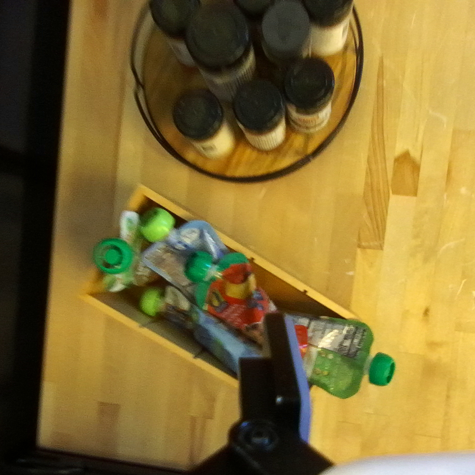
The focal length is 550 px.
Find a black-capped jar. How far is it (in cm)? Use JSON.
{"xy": [219, 39], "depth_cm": 46.0}
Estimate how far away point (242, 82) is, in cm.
50.8
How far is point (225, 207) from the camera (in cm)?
62.4
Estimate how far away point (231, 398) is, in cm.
63.8
